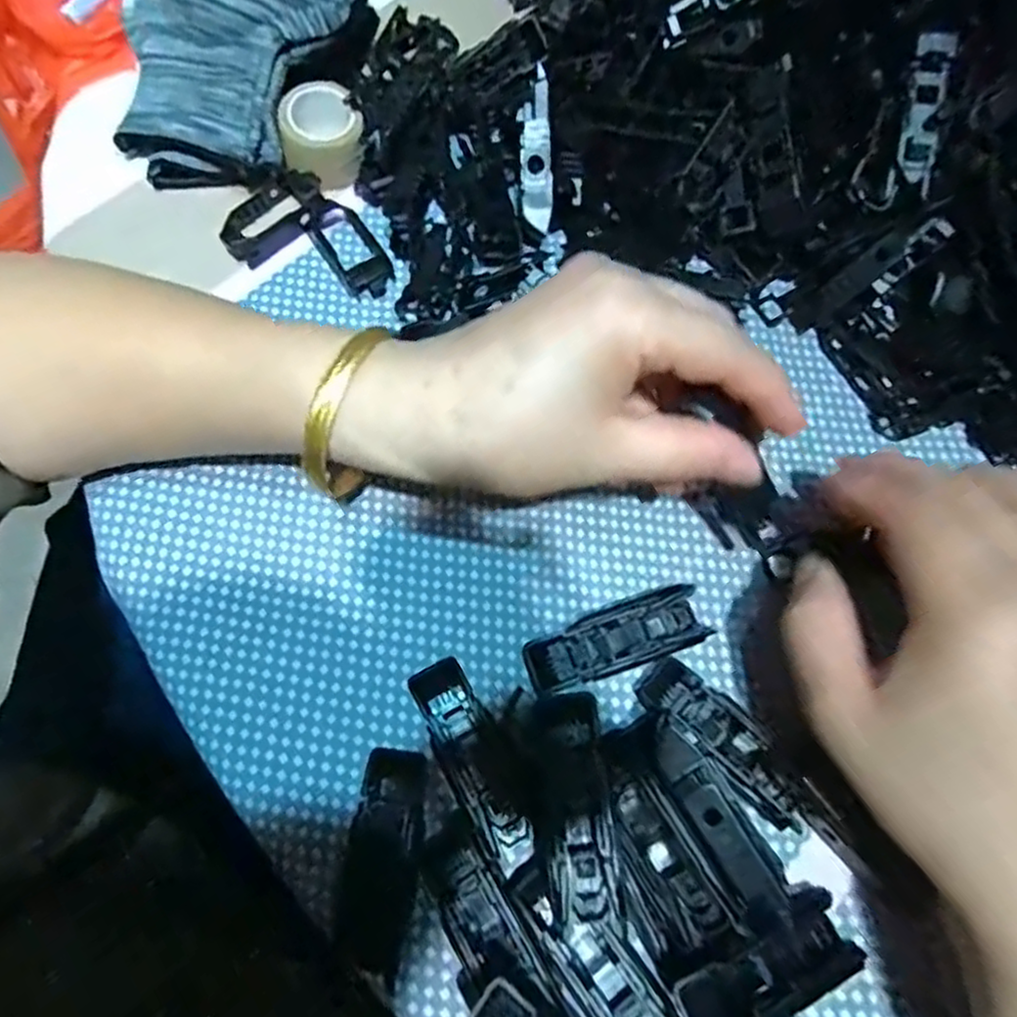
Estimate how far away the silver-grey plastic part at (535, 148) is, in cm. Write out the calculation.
Edge pixels: (537, 64), (541, 235)
True size ≈ 7.2 cm
Size in pixels = √((541 − 537)² + (235 − 64)²) = 171 px
Focal length ≈ 700 px
Distance = focal length × true size / size in pixels = 700 × 7.2 / 171 = 29.5 cm
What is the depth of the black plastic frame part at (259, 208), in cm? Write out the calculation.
Edge pixels: (230, 255), (316, 178)
True size ≈ 5.1 cm
Size in pixels = √((316 − 230)² + (255 − 178)²) = 115 px
Distance = focal length × true size / size in pixels = 700 × 5.1 / 115 = 31.0 cm
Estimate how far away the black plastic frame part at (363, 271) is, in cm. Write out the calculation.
Edge pixels: (312, 196), (384, 295)
True size ≈ 5.3 cm
Size in pixels = √((384 − 312)² + (295 − 196)²) = 122 px
Distance = focal length × true size / size in pixels = 700 × 5.3 / 122 = 30.4 cm
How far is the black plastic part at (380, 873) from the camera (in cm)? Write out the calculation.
Edge pixels: (408, 750), (359, 973)
True size ≈ 7.5 cm
Size in pixels = √((408 − 359)² + (973 − 750)²) = 228 px
Distance = focal length × true size / size in pixels = 700 × 7.5 / 228 = 23.0 cm
